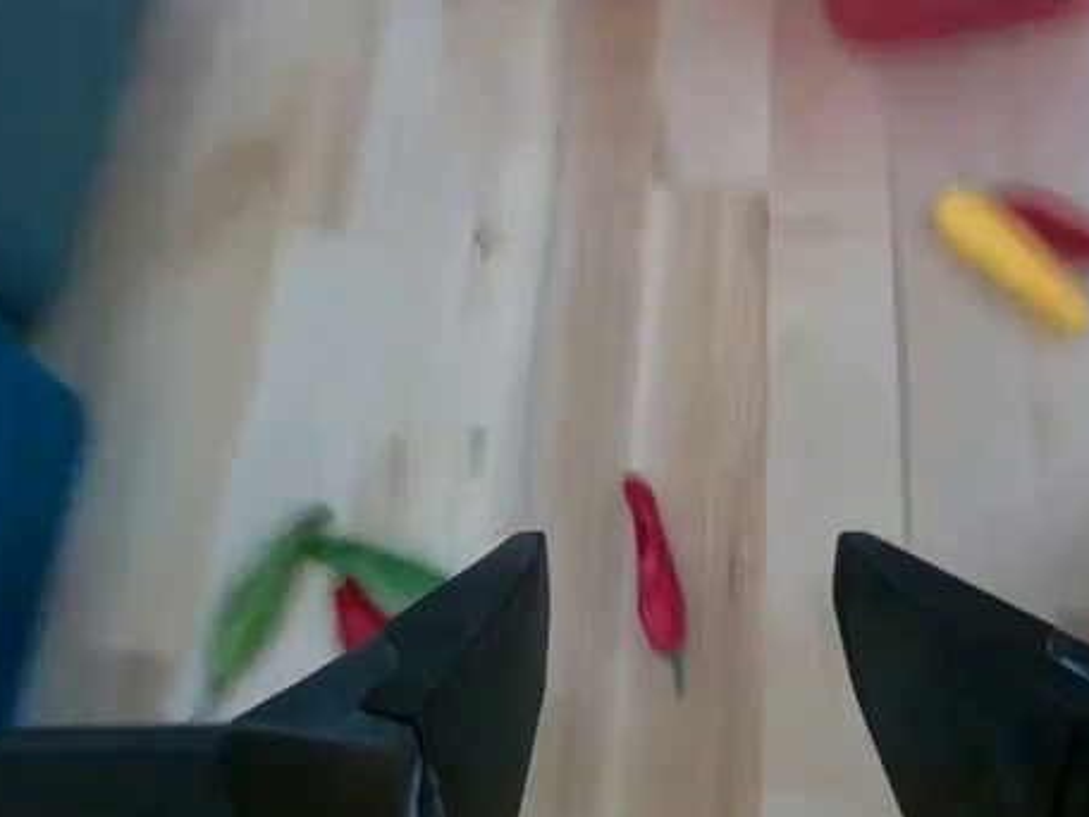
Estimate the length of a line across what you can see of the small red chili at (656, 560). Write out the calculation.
Physical size: about 5.3 cm
Edges: (648, 483), (667, 657)
Size in pixels = sqrt((667 - 648)^2 + (657 - 483)^2) = 175 px
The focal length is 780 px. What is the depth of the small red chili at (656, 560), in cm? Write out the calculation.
Distance = focal length * physical size / size in pixels = 780 * 5.3 / 175 = 23.6 cm
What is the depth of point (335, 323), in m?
0.27
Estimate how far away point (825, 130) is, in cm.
29.0
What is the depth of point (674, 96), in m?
0.29
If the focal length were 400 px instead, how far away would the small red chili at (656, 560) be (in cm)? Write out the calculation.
Distance = focal length * physical size / size in pixels = 400 * 5.3 / 175 = 12.1 cm
